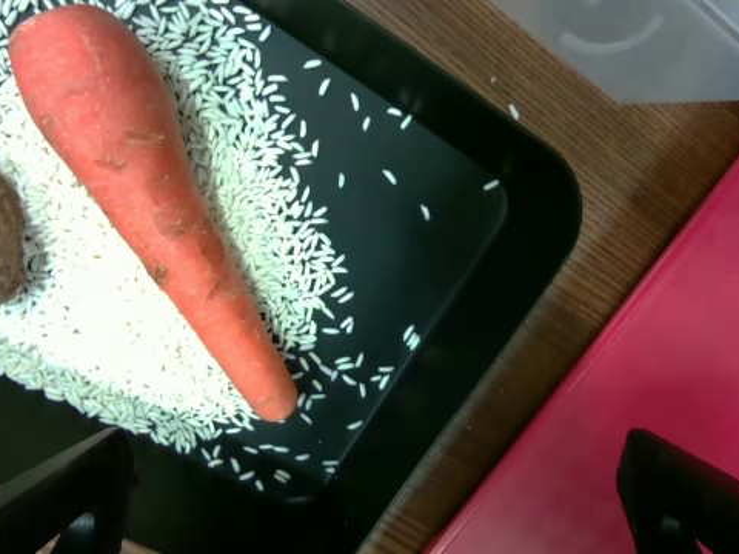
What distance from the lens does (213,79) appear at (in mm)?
175

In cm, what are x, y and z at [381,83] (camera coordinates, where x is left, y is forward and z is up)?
(-0.4, 17.5, 6.8)

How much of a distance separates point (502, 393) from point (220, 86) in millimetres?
166

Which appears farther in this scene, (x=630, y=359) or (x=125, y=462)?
(x=630, y=359)

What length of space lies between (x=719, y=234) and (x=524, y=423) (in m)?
0.115

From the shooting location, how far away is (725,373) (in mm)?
219

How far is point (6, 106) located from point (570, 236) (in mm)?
194

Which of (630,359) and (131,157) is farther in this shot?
(630,359)

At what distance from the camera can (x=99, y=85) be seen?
0.139 meters

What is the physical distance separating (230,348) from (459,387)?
0.081 m

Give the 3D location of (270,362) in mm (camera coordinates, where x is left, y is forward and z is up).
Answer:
(36, 181, -31)

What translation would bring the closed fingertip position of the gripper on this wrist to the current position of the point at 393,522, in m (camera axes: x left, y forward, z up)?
(-0.010, 0.132, -0.078)

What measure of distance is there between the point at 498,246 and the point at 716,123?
0.102 meters

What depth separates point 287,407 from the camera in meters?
0.188

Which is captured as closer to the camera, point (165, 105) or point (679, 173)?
point (165, 105)

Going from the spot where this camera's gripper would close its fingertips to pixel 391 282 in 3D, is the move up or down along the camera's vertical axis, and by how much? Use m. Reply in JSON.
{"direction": "up", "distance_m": 0.032}

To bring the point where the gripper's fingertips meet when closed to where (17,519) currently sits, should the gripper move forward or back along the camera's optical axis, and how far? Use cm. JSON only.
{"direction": "back", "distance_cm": 2.9}

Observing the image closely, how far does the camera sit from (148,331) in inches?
7.60

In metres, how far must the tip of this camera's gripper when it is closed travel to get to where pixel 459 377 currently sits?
0.087

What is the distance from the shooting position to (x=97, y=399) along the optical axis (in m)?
0.199

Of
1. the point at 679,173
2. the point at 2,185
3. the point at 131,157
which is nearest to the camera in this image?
the point at 131,157

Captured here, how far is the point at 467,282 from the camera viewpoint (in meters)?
0.198

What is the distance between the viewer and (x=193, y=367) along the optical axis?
0.198 m

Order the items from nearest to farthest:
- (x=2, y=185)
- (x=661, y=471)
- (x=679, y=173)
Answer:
(x=661, y=471) < (x=2, y=185) < (x=679, y=173)

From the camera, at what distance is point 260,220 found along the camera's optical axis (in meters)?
0.187

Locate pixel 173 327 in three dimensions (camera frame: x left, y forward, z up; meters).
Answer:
(0.075, 0.193, -0.019)

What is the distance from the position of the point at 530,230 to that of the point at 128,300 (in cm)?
15.2
